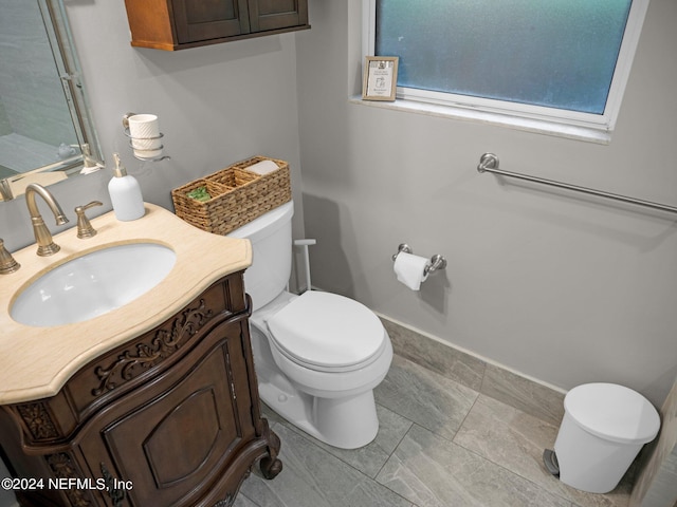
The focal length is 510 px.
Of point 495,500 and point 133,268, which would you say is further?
point 495,500

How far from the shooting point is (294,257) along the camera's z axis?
2.42 meters

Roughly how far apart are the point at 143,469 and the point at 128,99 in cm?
104

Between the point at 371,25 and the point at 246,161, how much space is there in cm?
69

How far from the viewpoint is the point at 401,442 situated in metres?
1.95

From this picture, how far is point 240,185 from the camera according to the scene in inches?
70.7

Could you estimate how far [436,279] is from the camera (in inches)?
81.7

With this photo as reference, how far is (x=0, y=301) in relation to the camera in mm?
1168

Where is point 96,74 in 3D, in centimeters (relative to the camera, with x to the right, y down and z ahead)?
(-68, -50, 142)

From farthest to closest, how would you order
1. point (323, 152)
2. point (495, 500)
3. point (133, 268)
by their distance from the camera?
1. point (323, 152)
2. point (495, 500)
3. point (133, 268)

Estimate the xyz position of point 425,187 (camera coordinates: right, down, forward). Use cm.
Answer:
(33, -25, 192)

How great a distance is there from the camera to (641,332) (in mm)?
1683

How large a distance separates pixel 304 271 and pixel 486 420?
3.45ft

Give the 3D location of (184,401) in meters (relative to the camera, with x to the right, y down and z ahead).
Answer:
(-0.40, 0.38, 1.31)

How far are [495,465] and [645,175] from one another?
112 centimetres

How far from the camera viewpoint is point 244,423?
1.58m

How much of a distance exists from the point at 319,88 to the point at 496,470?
5.21 ft

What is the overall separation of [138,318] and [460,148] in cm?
120

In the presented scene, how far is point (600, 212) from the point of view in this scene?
1.59 meters

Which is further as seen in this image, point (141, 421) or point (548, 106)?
point (548, 106)

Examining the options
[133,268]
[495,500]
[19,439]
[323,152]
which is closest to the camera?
[19,439]

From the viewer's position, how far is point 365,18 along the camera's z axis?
1.88 metres

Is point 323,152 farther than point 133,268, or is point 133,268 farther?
point 323,152
